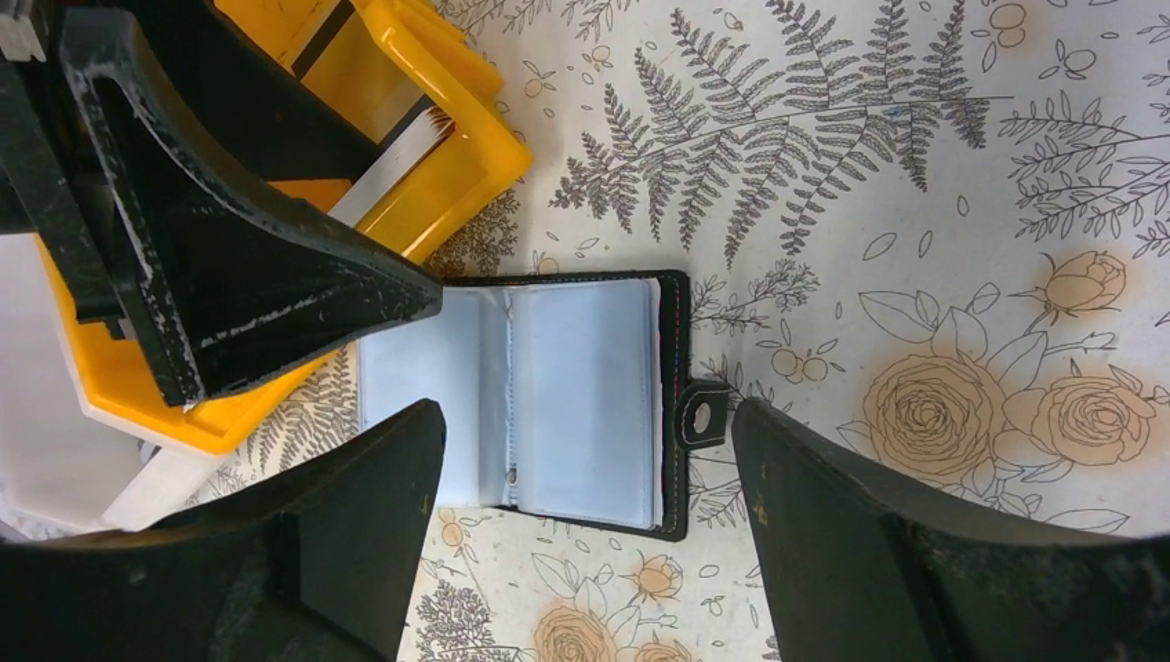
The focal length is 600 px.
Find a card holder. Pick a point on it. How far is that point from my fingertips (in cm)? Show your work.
Where the fingertips would meet: at (587, 411), depth ≈ 14.9 cm
Card holder: at (547, 359), depth ≈ 24.7 cm
Ahead = object depth − fingertip depth = 24.7 − 14.9 = 9.8 cm
Right of the fingertips ≈ -1.7 cm
Down from the fingertips ≈ -0.9 cm
Distance = √(ahead² + right² + down²) = √(9.8² + (-1.7)² + (-0.9)²) = 10.0 cm
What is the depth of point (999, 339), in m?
0.182
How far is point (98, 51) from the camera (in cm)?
10.6
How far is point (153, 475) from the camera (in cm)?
33.1
